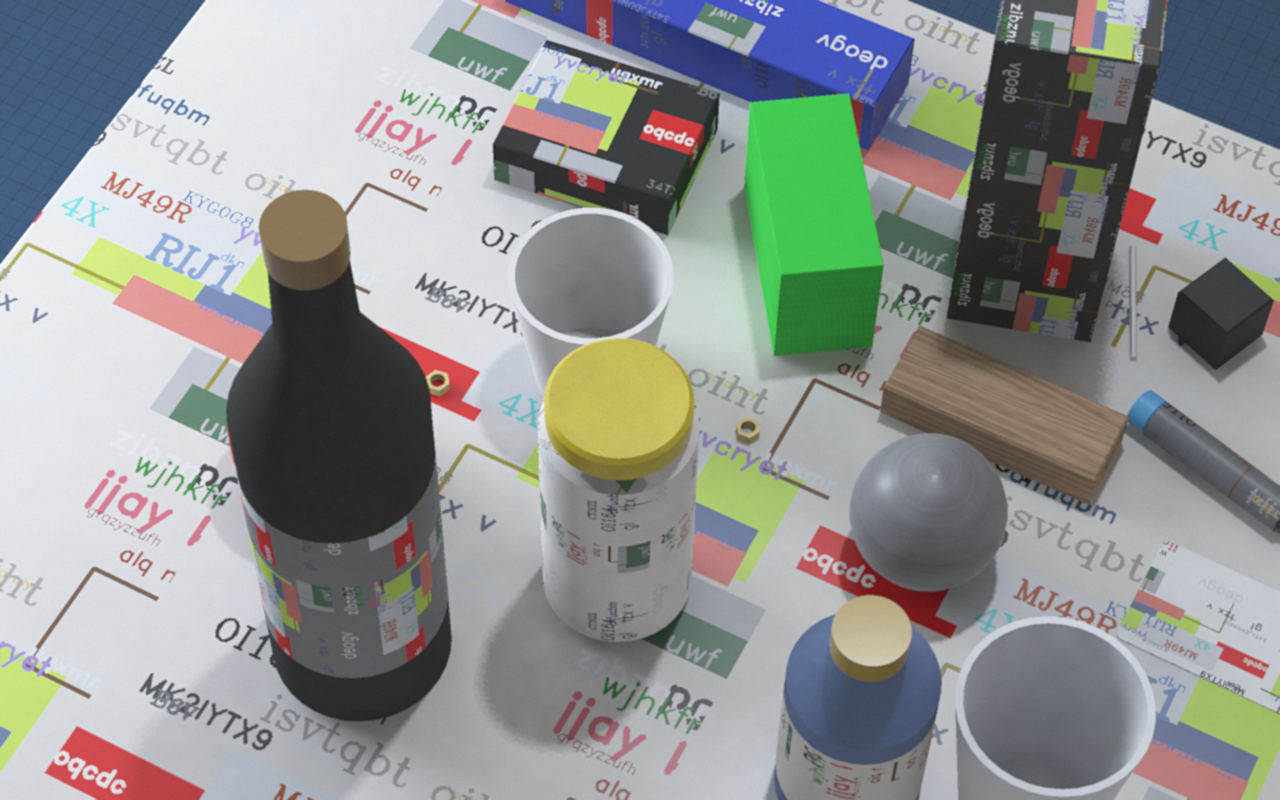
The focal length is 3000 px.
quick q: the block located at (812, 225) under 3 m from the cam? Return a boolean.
True

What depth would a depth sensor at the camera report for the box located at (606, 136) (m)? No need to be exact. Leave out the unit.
1.4

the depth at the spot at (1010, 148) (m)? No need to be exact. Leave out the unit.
1.2

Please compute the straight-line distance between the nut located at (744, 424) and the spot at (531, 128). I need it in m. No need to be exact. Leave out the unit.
0.2

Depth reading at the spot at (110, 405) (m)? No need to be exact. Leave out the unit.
1.3

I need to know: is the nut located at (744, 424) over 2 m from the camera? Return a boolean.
False

